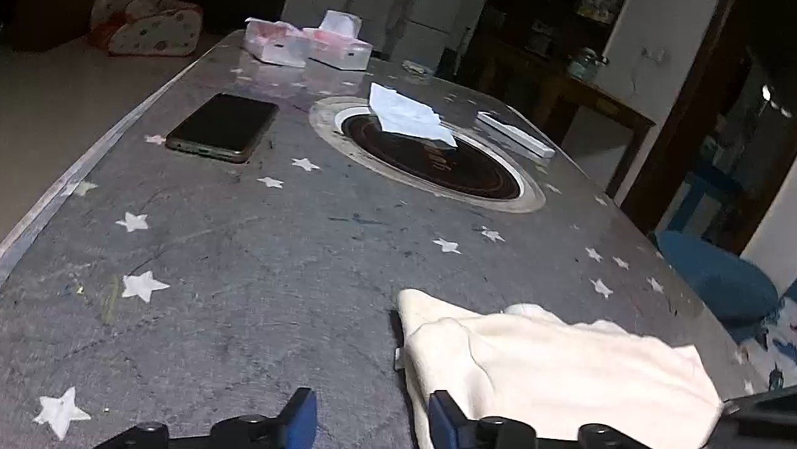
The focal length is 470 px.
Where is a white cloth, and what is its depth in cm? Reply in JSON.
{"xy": [410, 114], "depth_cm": 66.2}
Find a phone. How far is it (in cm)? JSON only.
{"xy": [222, 127], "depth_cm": 41.4}
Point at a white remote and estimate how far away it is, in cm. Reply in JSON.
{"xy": [514, 134], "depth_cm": 78.1}
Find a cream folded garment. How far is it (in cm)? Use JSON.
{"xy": [551, 379], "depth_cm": 25.2}
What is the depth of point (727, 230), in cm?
287.7
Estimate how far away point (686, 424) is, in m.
0.27
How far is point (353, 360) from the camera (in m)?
0.24
